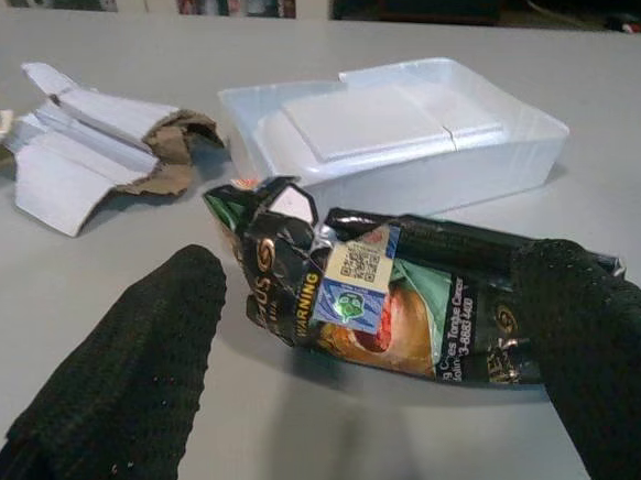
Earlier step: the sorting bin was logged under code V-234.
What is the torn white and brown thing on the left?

It is a torn, crumpled piece of cardboard.

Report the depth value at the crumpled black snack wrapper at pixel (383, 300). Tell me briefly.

Somewhere near 13.3 cm.

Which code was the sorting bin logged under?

The sorting bin was logged under code V-234.

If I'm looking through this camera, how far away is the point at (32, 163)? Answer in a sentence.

I'd say 21.4 cm.

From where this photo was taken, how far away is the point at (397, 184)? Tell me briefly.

About 19.4 cm from the camera.

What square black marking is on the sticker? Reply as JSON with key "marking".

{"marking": "QR code"}

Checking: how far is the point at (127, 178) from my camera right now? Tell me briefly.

Looks like 21.4 cm.

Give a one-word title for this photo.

Packaging

